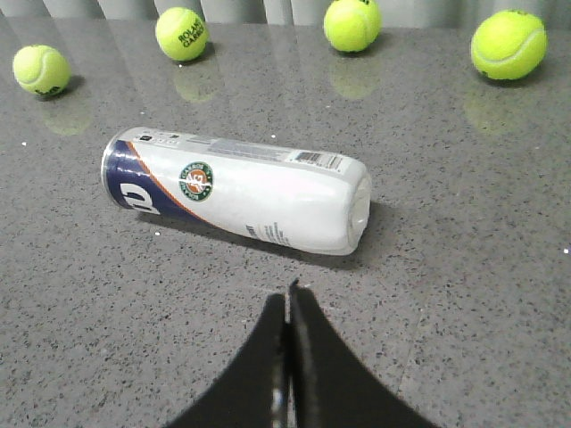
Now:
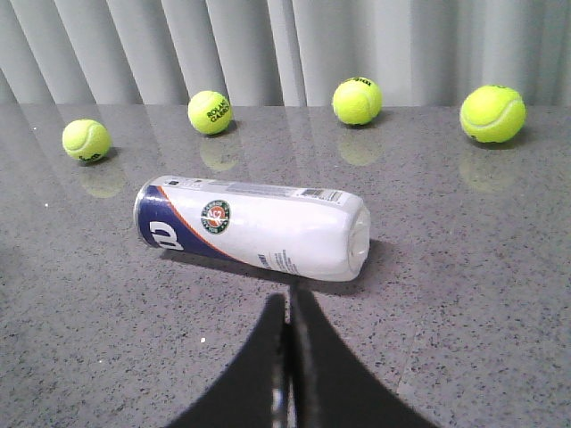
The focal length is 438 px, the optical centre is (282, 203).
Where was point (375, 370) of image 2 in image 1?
[375, 362]
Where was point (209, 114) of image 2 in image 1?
[181, 38]
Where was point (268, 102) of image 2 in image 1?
[249, 18]
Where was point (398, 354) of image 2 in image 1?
[400, 343]
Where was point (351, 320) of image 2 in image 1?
[349, 301]
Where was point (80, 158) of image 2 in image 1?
[37, 92]
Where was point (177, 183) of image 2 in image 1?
[149, 138]
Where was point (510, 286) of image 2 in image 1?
[522, 262]
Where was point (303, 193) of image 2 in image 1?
[298, 158]
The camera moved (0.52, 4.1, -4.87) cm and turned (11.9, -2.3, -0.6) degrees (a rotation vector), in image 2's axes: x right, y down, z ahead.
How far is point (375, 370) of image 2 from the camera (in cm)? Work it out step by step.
Same point in image 1: (375, 362)
Lens distortion: small
With the camera's turn undone = (375, 362) rotated by (-11.9, 2.3, 0.6) degrees = (402, 479)
Disparity in y = 479 - 370 = 109 px
Pixels from centre = 479 - 203 = 276 px
Depth = (focal length · move down - pixels from centre · move ahead) / disparity = (438 · 4.1 - 276 · (-4.87)) / 109 = (1795.8 - (-1344.12)) / 109 = 3139.92 / 109 = 28.8 cm
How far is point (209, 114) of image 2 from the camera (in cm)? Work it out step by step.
Same point in image 1: (181, 38)
Lens distortion: small
With the camera's turn undone = (181, 38) rotated by (-11.9, 2.3, 0.6) degrees = (205, 136)
Disparity in y = 136 - 114 = 22 px
Pixels from centre = 136 - 203 = -67 px
Depth = (focal length · move down - pixels from centre · move ahead) / disparity = (438 · 4.1 - (-67) · (-4.87)) / 22 = (1795.8 - 326.29) / 22 = 1469.51 / 22 = 66.8 cm
